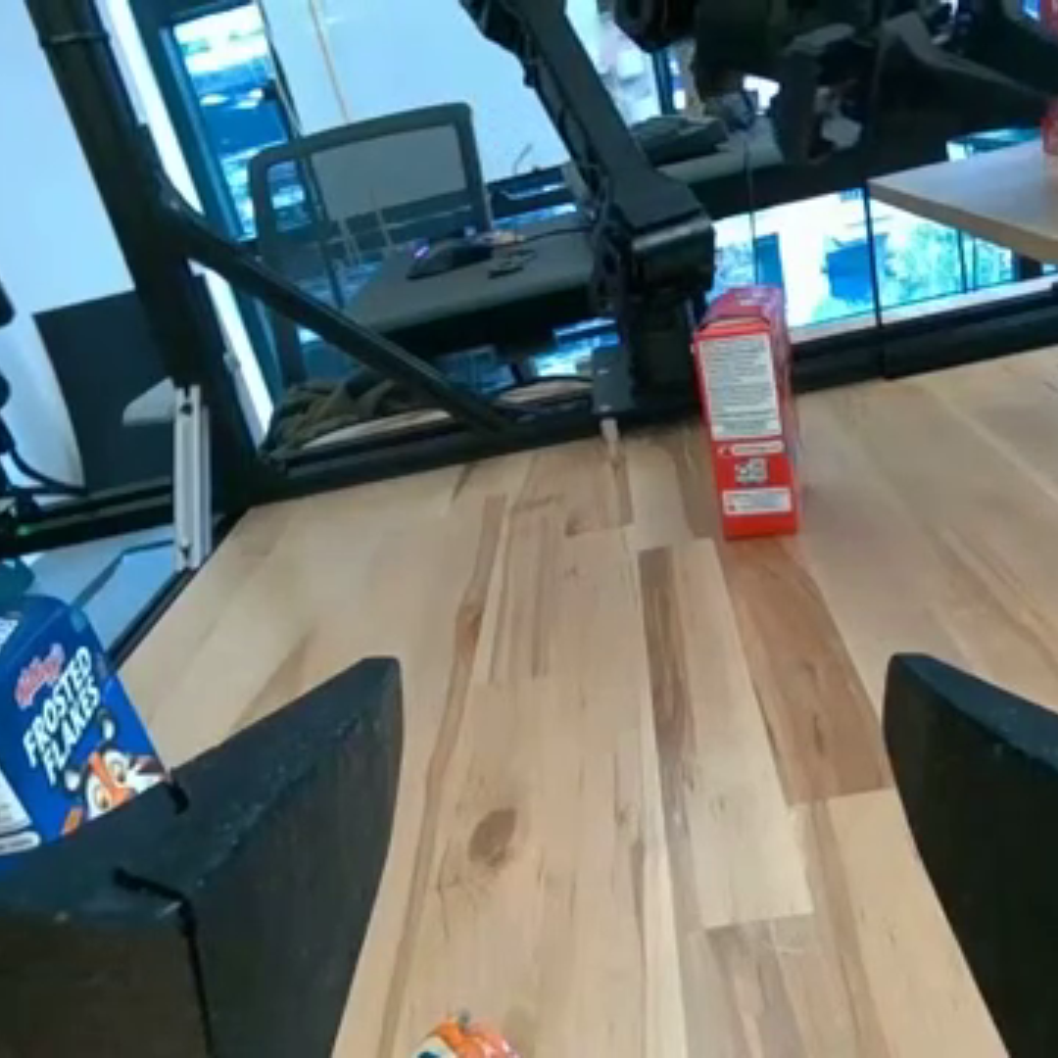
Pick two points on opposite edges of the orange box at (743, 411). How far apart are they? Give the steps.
Actual size ~ 4.4 cm
Edges: (706, 415), (791, 407)
Apparent size = sqrt((791 - 706)**2 + (415 - 407)**2) = 85 px
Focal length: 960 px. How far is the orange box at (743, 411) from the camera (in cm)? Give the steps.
Distance from the camera = focal length * actual size / apparent size = 960 * 4.4 / 85 = 49.7 cm
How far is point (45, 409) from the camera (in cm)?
355.1
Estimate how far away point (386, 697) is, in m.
0.098
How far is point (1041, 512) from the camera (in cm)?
49.1
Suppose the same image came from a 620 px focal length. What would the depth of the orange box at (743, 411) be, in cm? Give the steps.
Distance from the camera = focal length * actual size / apparent size = 620 * 4.4 / 85 = 32.1 cm
